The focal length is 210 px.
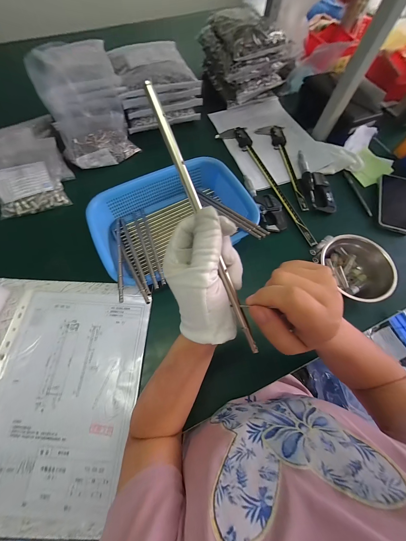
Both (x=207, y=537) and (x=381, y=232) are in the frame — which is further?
(x=381, y=232)

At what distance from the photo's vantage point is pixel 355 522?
14.8 centimetres

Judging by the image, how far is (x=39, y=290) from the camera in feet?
1.283

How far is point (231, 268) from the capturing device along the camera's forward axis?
18.2cm

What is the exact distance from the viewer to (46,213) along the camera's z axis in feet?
1.520

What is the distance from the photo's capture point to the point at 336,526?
0.484 feet

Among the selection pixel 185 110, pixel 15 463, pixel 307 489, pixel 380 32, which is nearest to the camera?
pixel 307 489

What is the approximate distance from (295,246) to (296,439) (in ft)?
1.097

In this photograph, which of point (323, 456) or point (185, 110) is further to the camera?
point (185, 110)

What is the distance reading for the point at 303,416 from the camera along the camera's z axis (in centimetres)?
22.8

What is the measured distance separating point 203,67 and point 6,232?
2.296 ft

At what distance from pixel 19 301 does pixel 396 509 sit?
0.534 m

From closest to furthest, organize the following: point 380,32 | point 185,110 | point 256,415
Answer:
point 256,415 → point 380,32 → point 185,110

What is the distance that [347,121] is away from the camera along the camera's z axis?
48.2 cm

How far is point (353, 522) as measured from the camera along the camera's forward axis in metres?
0.148

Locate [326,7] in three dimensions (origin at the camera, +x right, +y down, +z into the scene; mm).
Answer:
(399, -850, 681)

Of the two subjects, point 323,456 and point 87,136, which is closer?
point 323,456

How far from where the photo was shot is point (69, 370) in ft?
1.117

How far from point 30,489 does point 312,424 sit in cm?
36.8

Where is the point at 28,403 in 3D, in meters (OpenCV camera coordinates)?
(-0.265, 0.202, 0.320)

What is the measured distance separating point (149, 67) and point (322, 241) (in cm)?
54.2

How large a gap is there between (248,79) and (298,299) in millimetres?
646

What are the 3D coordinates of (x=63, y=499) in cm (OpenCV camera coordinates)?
(-18.1, 29.8, 27.4)
